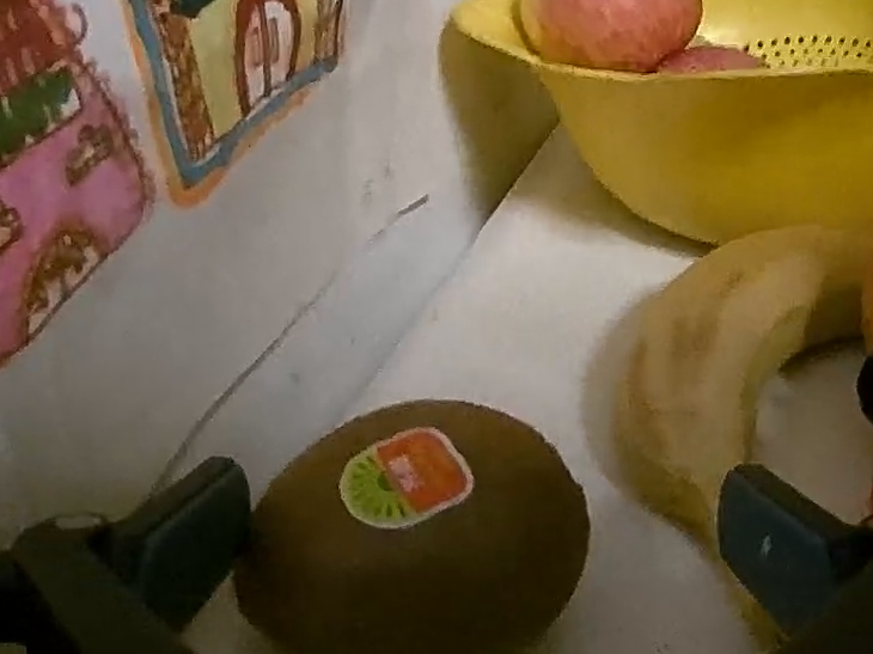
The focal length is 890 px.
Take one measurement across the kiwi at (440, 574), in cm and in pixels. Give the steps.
Physical size ≈ 5.0 cm
Endpoints: (312, 445), (517, 651)
Size in the image = √((517 − 312)² + (651 − 445)²) = 291 px
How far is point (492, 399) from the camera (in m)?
0.231
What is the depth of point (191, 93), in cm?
15.5
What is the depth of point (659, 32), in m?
0.278
